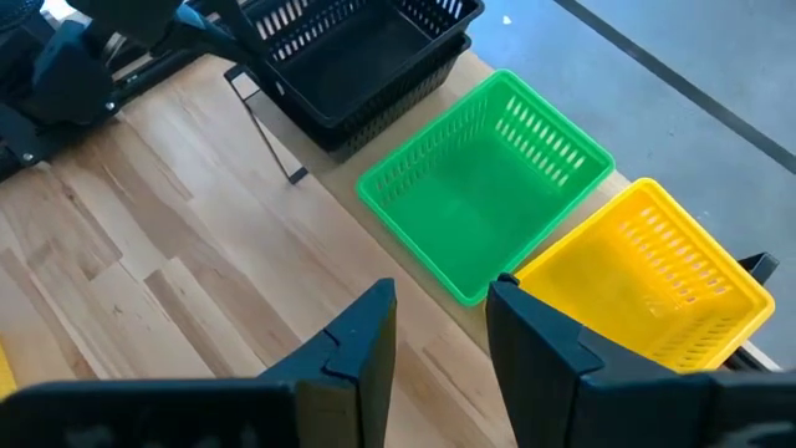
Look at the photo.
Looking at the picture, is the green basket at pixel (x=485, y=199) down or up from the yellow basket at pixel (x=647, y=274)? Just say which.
up
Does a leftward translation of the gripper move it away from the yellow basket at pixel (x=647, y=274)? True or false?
true
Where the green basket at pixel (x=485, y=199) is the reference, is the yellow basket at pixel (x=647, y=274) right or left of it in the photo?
right
